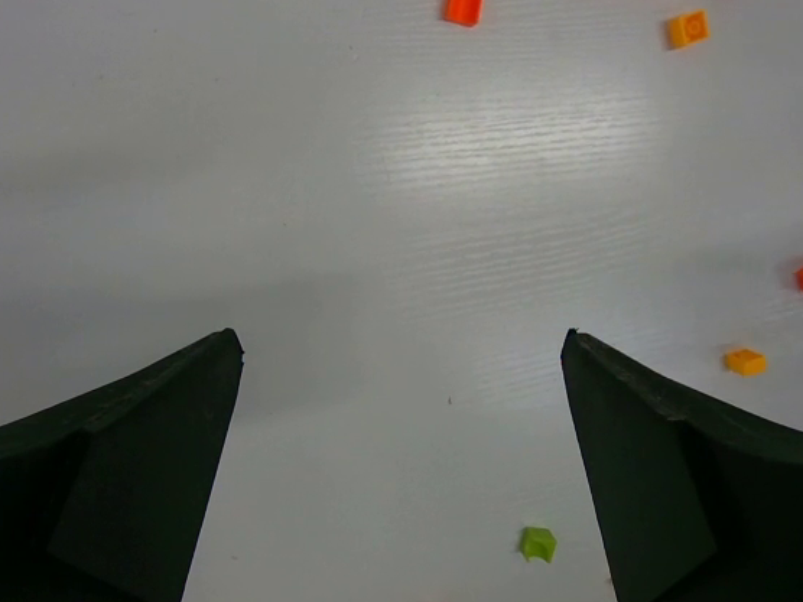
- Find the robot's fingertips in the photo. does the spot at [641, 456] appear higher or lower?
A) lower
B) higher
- A) lower
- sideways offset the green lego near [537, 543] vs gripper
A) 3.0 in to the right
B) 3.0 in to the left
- A) 3.0 in to the right
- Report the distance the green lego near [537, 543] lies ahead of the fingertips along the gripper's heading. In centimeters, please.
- 1.3 cm
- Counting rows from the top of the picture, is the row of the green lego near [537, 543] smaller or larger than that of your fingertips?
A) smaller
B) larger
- B) larger
